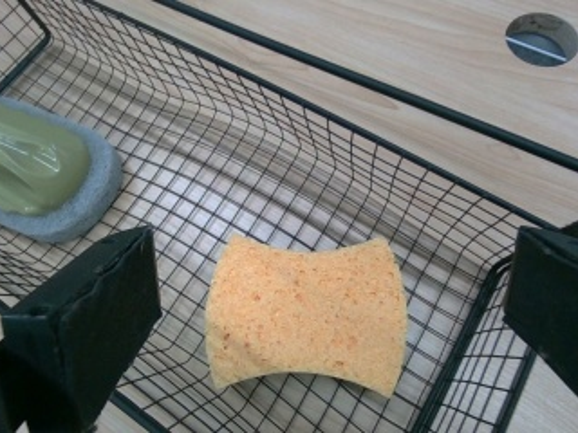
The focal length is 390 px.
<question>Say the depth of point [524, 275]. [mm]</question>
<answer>82 mm</answer>
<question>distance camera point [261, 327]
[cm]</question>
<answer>19.5 cm</answer>
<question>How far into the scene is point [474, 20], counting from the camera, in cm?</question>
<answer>28.9 cm</answer>
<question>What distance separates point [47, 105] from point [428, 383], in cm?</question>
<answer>32.3 cm</answer>
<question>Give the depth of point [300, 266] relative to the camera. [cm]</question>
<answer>20.4 cm</answer>
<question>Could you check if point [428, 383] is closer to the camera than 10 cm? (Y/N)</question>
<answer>N</answer>
